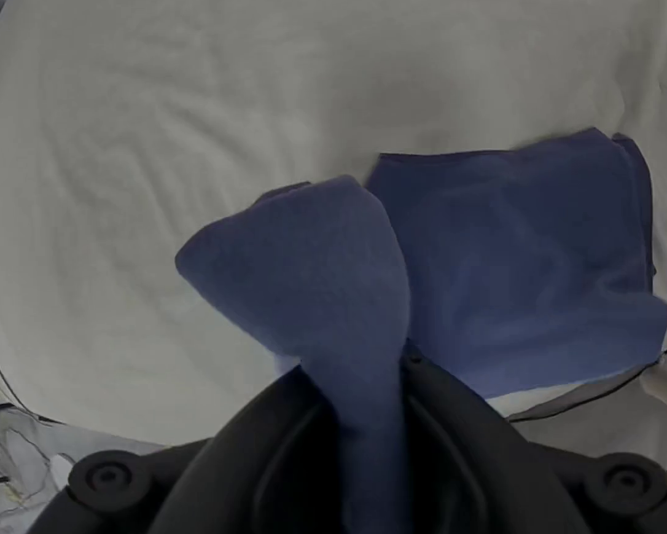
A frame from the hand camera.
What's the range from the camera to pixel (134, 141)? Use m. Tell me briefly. Roughly 0.289 metres from the viewpoint.
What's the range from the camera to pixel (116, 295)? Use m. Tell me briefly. Roughly 0.314 metres from the viewpoint.
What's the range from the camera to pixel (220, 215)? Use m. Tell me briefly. Roughly 0.261 metres from the viewpoint.
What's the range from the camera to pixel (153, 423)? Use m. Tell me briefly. Roughly 0.321 metres from the viewpoint.
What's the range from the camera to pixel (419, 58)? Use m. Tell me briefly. Roughly 0.207 metres from the viewpoint.
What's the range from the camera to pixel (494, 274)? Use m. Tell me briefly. Roughly 0.157 metres from the viewpoint.
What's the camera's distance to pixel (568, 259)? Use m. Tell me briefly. Roughly 0.147 metres.
